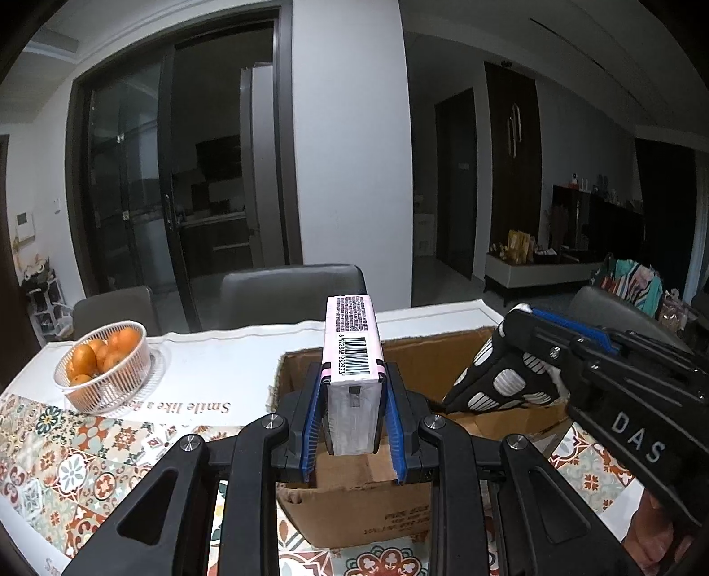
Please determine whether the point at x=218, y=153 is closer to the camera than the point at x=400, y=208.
No.
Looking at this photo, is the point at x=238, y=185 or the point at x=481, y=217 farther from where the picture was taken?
The point at x=238, y=185.
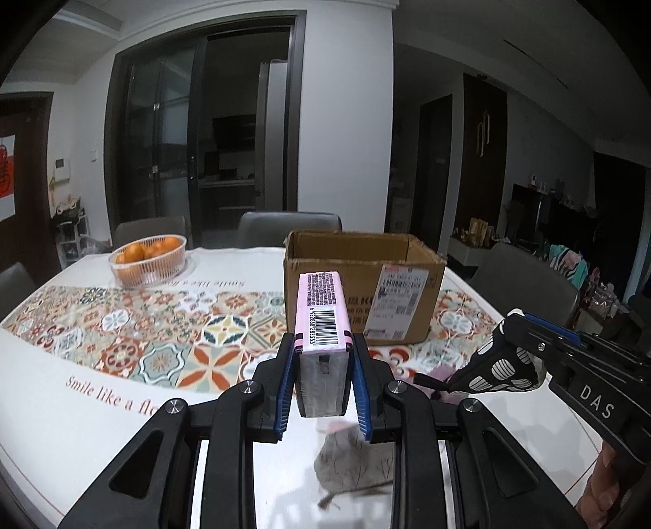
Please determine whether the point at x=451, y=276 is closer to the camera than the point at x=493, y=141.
Yes.
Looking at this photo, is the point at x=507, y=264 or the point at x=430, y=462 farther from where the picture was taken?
The point at x=507, y=264.
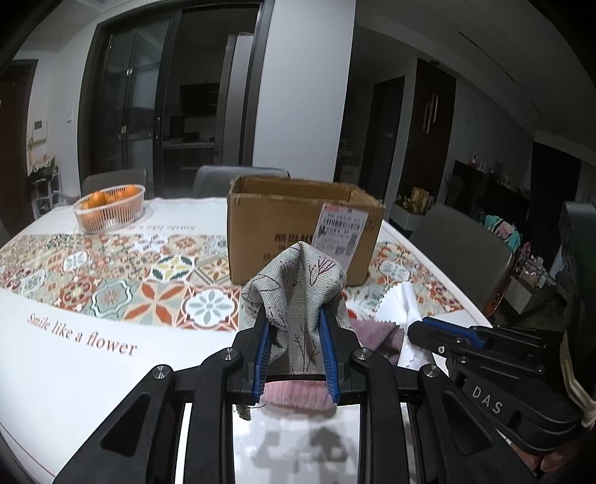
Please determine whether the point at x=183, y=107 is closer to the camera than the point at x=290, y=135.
No.
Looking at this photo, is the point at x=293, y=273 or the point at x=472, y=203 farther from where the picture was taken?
The point at x=472, y=203.
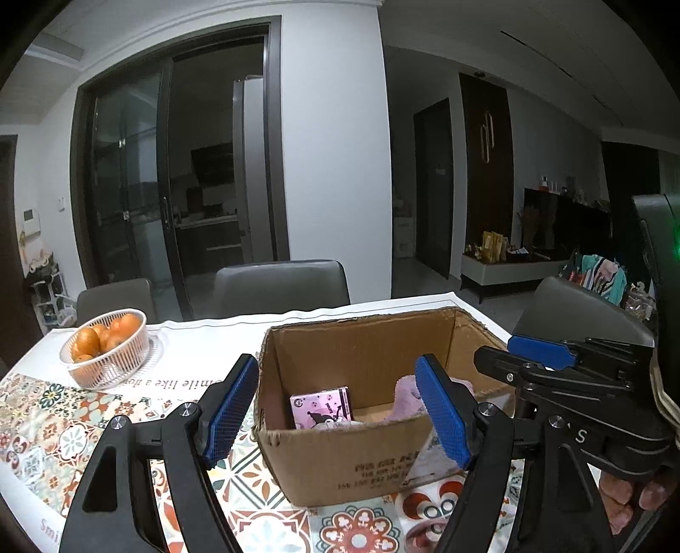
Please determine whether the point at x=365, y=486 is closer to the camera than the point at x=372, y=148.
Yes.
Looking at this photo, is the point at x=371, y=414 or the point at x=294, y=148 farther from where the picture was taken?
The point at x=294, y=148.
